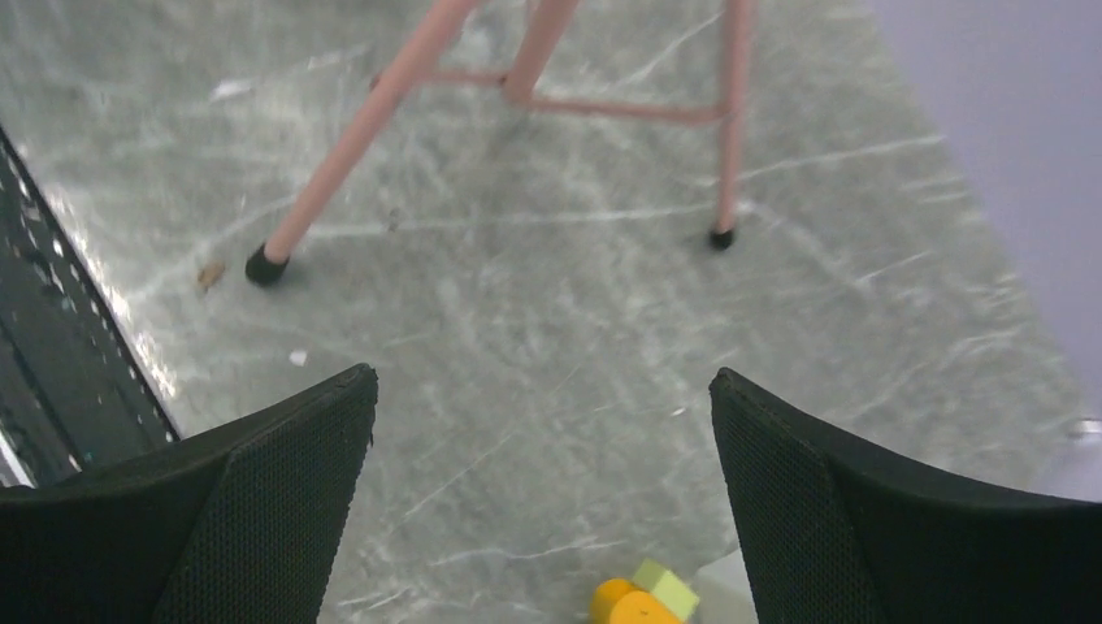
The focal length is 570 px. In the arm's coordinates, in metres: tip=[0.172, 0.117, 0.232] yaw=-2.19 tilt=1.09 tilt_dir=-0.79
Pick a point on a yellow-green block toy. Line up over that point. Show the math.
Yellow-green block toy: at (653, 579)
Going straight down, the gripper lands at: (441, 402)
Error right in the image ≈ 0.139 m
Error up in the image ≈ -0.114 m
Image right, in the arm's axes = (cos(yaw), sin(yaw)) = (cos(-2.19), sin(-2.19)) = (-0.580, -0.814)
Image up, in the arm's axes = (-sin(yaw), cos(yaw)) = (0.814, -0.580)
Move = error right * image right + error up * image up = 0.139 * (-0.580, -0.814) + (-0.114) * (0.814, -0.580) = (-0.173, -0.047) m
Target = tip + move = (0.172, 0.117) + (-0.173, -0.047) = (-0.001, 0.070) m
Length of the move = sqrt((-0.173)^2 + (-0.047)^2) = 0.179 m
Lined up to begin with (within 0.02 m)? 0.179 >= 0.02, so no
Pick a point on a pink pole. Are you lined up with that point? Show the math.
Pink pole: at (365, 120)
Going straight down, the gripper lands at: (441, 402)
Error right in the image ≈ -0.053 m
Error up in the image ≈ 0.124 m
Image right, in the arm's axes = (cos(yaw), sin(yaw)) = (cos(-2.19), sin(-2.19)) = (-0.580, -0.814)
Image up, in the arm's axes = (-sin(yaw), cos(yaw)) = (0.814, -0.580)
Move = error right * image right + error up * image up = -0.053 * (-0.580, -0.814) + 0.124 * (0.814, -0.580) = (0.132, -0.029) m
Target = tip + move = (0.172, 0.117) + (0.132, -0.029) = (0.304, 0.088) m
Length of the move = sqrt(0.132^2 + (-0.029)^2) = 0.135 m
Lined up (within 0.02 m)? 0.135 >= 0.02, so no
